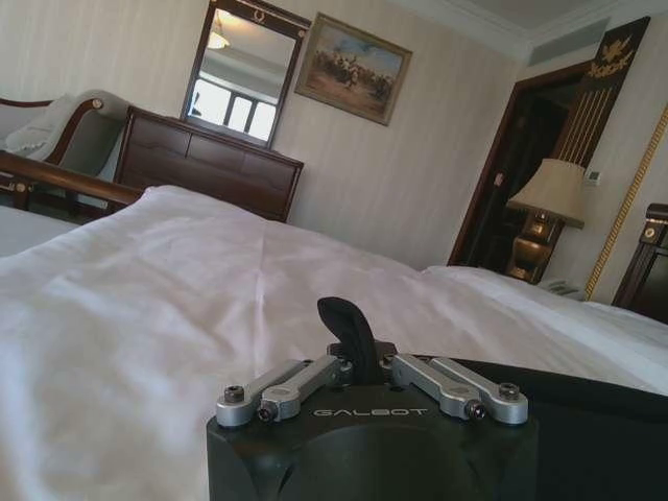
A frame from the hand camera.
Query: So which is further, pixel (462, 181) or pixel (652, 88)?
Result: pixel (462, 181)
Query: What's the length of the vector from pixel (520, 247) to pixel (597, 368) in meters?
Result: 1.75
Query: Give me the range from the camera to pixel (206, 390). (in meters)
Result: 0.30
